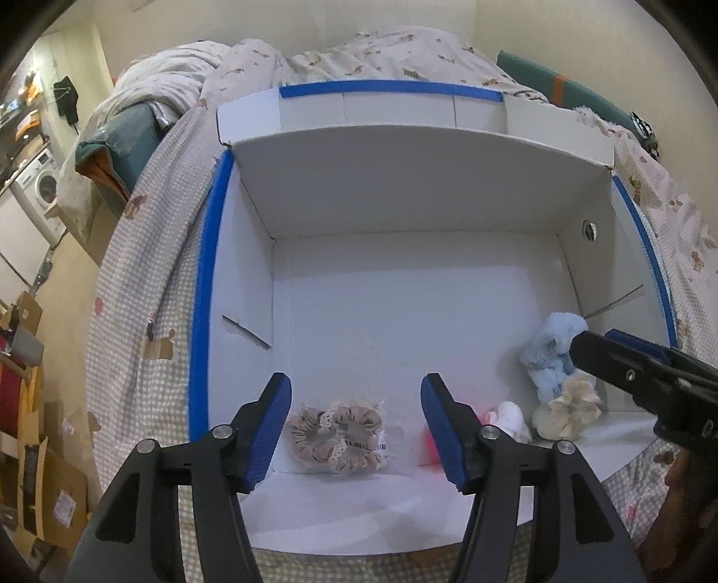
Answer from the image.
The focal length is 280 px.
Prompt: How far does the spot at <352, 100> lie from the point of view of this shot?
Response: 12.1 inches

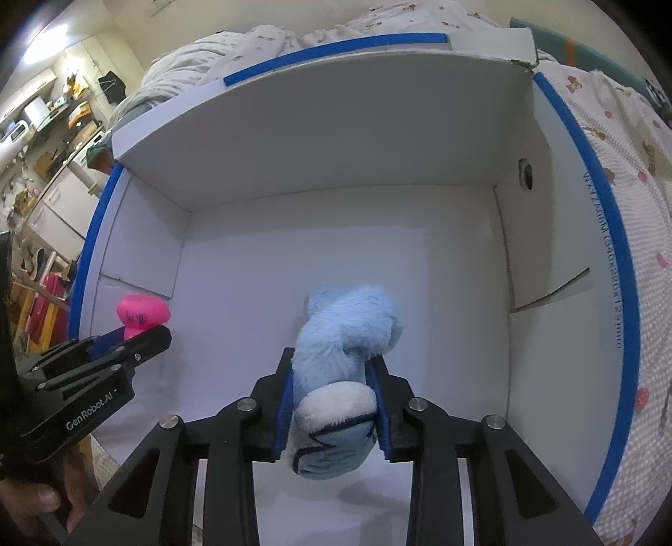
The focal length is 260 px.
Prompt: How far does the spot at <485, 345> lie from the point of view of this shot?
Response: 6.1 inches

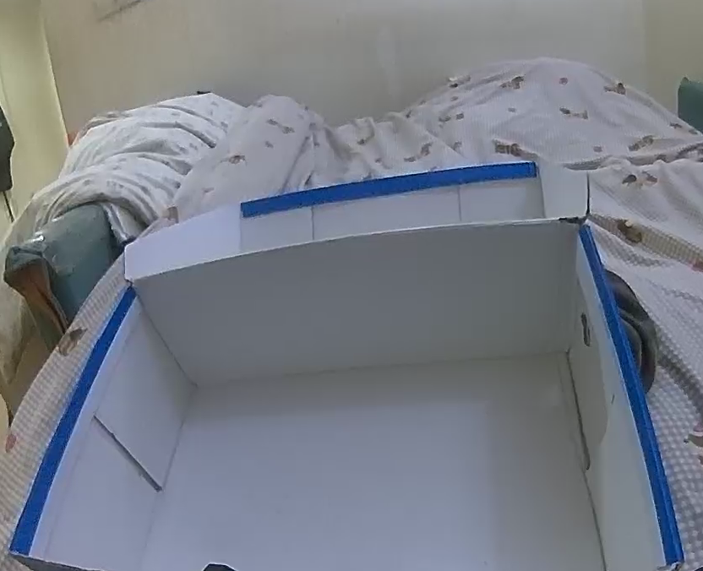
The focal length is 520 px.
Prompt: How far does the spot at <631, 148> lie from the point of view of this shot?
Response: 41.6 inches

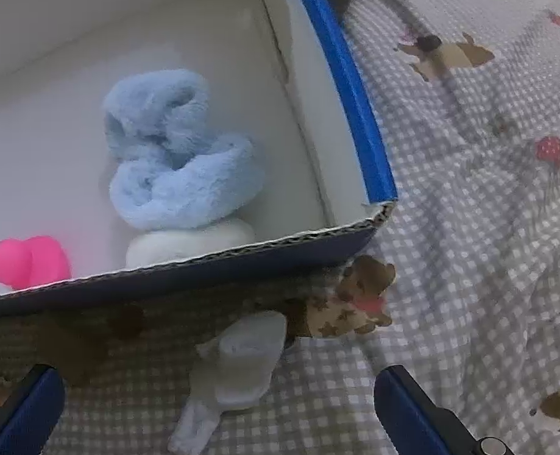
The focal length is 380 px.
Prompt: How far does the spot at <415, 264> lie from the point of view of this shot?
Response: 6.7 inches

